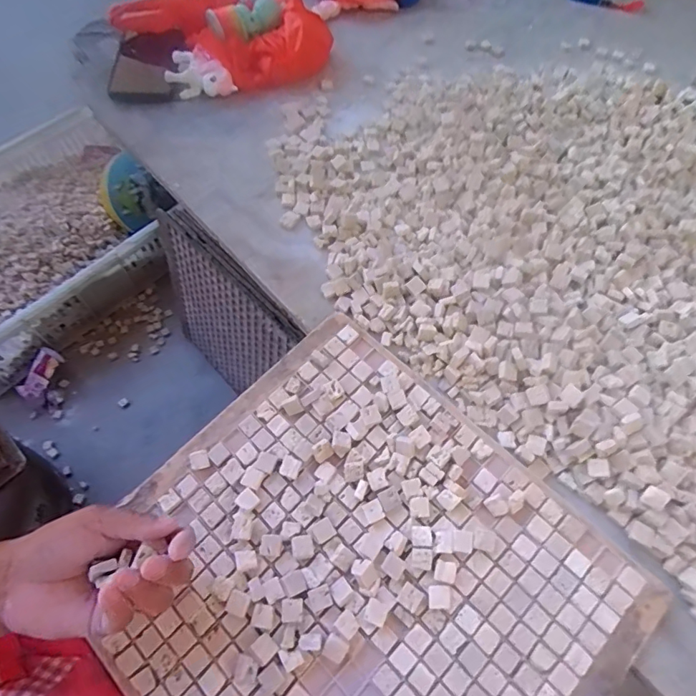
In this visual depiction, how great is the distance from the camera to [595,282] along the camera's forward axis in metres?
0.456

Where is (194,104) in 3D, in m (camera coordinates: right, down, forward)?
(-0.188, -0.298, 0.582)

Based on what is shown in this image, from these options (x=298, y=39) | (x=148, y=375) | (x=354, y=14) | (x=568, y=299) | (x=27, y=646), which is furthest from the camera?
(x=148, y=375)

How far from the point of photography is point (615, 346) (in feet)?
1.392

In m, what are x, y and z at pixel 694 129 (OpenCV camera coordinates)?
(0.409, -0.257, 0.562)

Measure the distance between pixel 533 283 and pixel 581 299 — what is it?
4.6 centimetres

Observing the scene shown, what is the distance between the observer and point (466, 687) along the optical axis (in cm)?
32.9

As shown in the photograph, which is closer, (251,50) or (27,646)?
(27,646)

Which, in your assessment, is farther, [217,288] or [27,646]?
[217,288]

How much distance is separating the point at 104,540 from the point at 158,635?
0.316 feet

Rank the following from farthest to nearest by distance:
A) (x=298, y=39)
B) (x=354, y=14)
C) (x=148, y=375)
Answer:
(x=148, y=375) > (x=354, y=14) > (x=298, y=39)

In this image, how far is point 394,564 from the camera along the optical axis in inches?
14.09

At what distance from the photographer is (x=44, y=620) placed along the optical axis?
28.8cm

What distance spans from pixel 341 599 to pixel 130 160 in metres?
0.801

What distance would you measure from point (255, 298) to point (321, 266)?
0.201 metres

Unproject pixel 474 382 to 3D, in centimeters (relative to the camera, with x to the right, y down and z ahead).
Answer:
(11.3, 3.1, 42.8)

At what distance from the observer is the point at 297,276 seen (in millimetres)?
493

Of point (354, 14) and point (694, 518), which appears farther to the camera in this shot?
point (354, 14)

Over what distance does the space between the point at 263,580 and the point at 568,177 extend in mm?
510

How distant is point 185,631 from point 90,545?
10.4 centimetres

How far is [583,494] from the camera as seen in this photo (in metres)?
0.392

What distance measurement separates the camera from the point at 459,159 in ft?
1.788

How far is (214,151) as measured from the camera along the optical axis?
55.3cm
